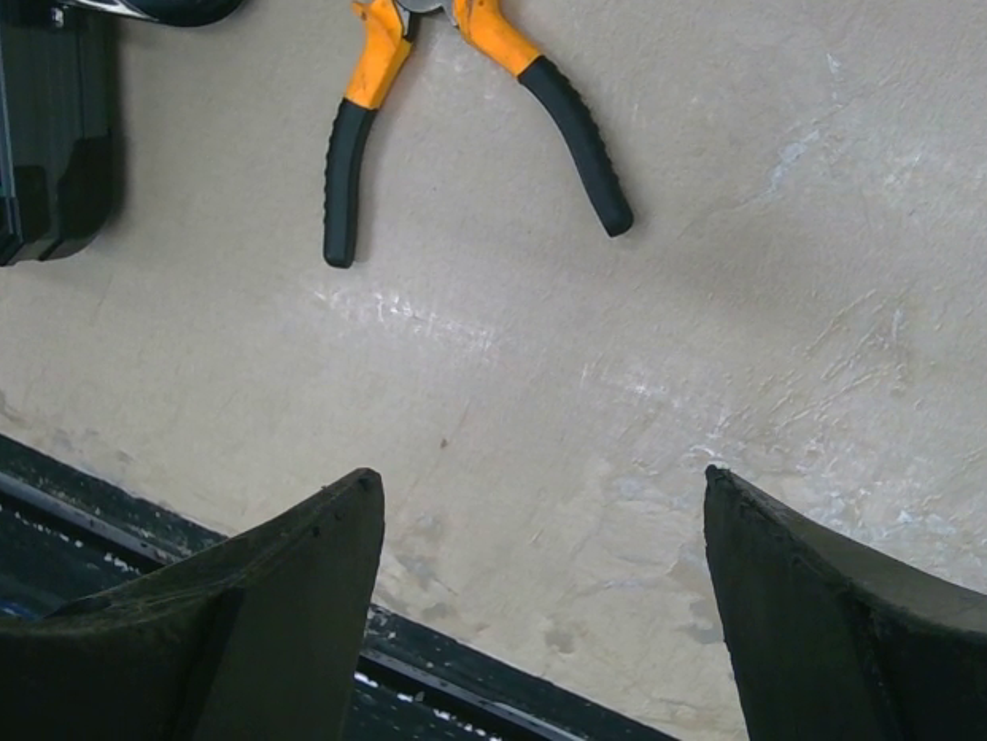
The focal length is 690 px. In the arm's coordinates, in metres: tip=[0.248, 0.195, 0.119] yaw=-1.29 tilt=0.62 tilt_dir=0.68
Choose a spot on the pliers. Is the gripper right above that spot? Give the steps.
Pliers: pixel (390, 16)
Where the gripper would land: (624, 368)
Offset right in the picture ≈ -0.075 m
Offset up in the picture ≈ 0.117 m
Picture right, in the arm's axes = (cos(yaw), sin(yaw)) = (cos(-1.29), sin(-1.29)) = (0.277, -0.961)
Picture up, in the arm's axes = (-sin(yaw), cos(yaw)) = (0.961, 0.277)
Move = offset right × picture right + offset up × picture up = -0.075 × (0.277, -0.961) + 0.117 × (0.961, 0.277) = (0.092, 0.104) m
New position = tip + move = (0.248, 0.195) + (0.092, 0.104) = (0.340, 0.299) m
Distance to move = √(0.092² + 0.104²) = 0.139 m
Lined up (within 0.02 m)? 0.139 ≥ 0.02, so no
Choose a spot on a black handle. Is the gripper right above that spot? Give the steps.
Black handle: pixel (544, 80)
Where the gripper would land: (624, 368)
Offset right in the picture ≈ -0.024 m
Offset up in the picture ≈ 0.096 m
Picture right, in the arm's axes = (cos(yaw), sin(yaw)) = (cos(-1.29), sin(-1.29)) = (0.277, -0.961)
Picture up, in the arm's axes = (-sin(yaw), cos(yaw)) = (0.961, 0.277)
Move = offset right × picture right + offset up × picture up = -0.024 × (0.277, -0.961) + 0.096 × (0.961, 0.277) = (0.086, 0.050) m
New position = tip + move = (0.248, 0.195) + (0.086, 0.050) = (0.334, 0.245) m
Distance to move = √(0.086² + 0.050²) = 0.099 m
Lined up (within 0.02 m)? 0.099 ≥ 0.02, so no
